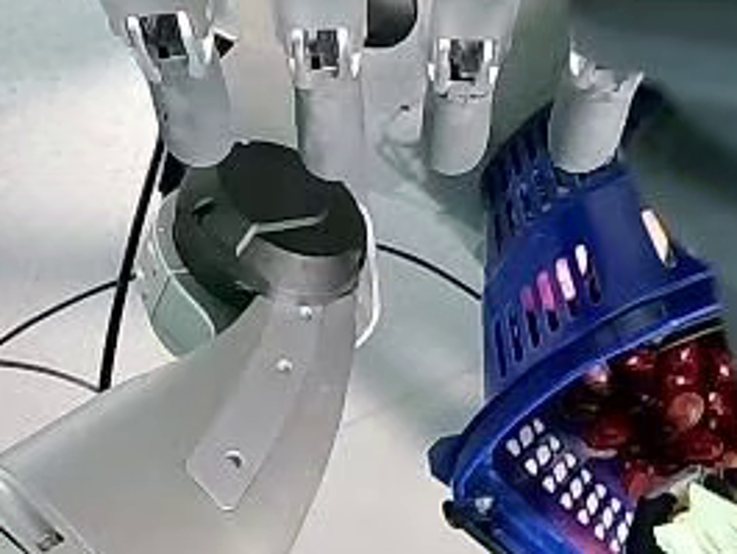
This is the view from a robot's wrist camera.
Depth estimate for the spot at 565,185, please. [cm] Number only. 64.8
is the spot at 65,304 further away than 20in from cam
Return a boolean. true
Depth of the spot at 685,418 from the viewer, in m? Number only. 0.622
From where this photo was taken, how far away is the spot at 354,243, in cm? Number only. 38.8
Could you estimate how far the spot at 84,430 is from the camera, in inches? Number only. 10.7
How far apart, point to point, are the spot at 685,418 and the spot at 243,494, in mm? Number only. 438
